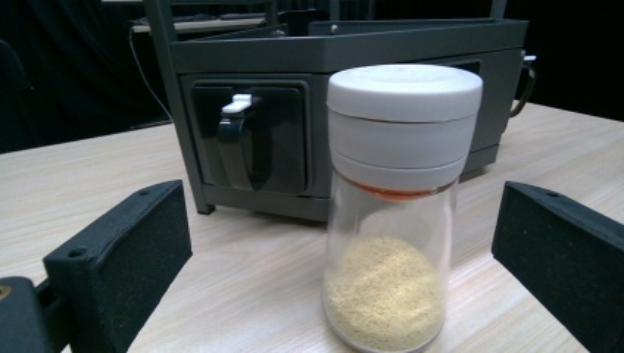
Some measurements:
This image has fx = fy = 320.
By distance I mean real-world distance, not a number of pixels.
Distance between the spot at pixel (536, 303) and the spot at pixel (189, 203) please
18.8 cm

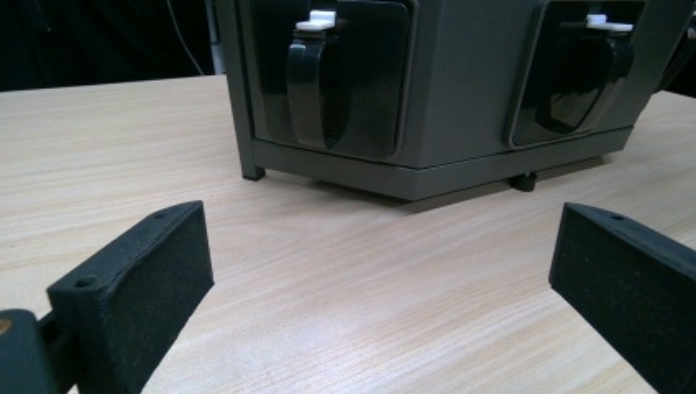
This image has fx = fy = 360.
Distance between the spot at pixel (230, 94) and the spot at pixel (381, 92) please
6.8 cm

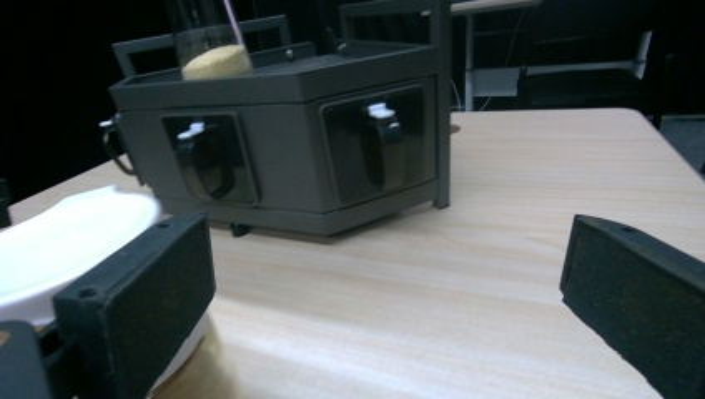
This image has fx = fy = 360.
Distance between the spot at pixel (488, 102) and the spot at pixel (479, 78) please
16.0 cm

